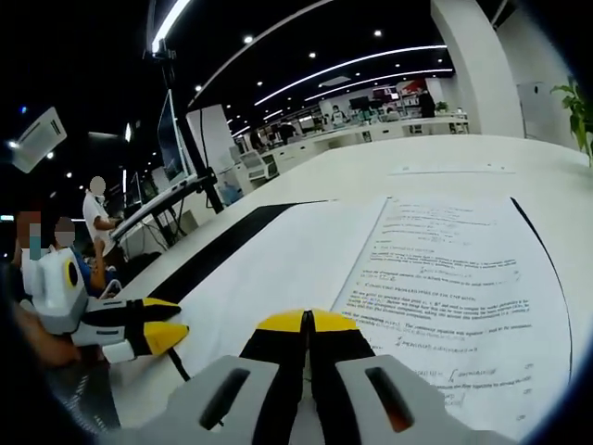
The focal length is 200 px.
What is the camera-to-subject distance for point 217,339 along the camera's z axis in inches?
5.13

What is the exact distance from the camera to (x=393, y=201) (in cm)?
23.5

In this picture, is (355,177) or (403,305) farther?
(355,177)

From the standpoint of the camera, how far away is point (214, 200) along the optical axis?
60.8 cm

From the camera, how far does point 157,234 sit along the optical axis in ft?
4.770

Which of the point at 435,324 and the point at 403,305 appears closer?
the point at 435,324

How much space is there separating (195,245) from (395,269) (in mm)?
384

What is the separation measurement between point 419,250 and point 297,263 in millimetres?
116

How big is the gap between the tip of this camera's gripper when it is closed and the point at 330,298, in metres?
0.022

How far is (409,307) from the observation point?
0.104 metres

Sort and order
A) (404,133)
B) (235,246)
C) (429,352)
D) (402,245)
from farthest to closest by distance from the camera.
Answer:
1. (404,133)
2. (235,246)
3. (402,245)
4. (429,352)

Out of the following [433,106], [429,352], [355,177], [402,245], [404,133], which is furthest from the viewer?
[433,106]

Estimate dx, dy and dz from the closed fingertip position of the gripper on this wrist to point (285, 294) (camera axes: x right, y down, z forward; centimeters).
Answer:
(-1.9, -0.6, 3.2)

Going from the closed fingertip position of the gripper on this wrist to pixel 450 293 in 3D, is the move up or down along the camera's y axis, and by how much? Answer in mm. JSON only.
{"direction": "up", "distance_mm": 19}

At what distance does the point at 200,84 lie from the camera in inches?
109.61

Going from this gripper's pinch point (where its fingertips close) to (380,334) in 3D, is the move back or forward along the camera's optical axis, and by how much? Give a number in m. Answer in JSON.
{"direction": "back", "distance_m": 0.029}

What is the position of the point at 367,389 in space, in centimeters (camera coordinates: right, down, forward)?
(2.0, 5.1, 4.4)

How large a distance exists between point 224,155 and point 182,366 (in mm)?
4854

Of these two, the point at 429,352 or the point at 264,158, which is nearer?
the point at 429,352

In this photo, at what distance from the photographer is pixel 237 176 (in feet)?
11.163

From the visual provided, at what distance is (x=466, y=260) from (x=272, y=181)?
2.168ft

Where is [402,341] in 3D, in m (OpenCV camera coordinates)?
(0.055, 0.064, 0.086)

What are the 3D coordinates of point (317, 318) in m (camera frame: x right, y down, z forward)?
(0.007, 0.048, 0.096)

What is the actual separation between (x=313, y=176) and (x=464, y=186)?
1.306 ft

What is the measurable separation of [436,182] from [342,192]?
6.90 inches

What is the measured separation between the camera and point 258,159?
3.030 metres

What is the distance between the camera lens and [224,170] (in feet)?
13.171
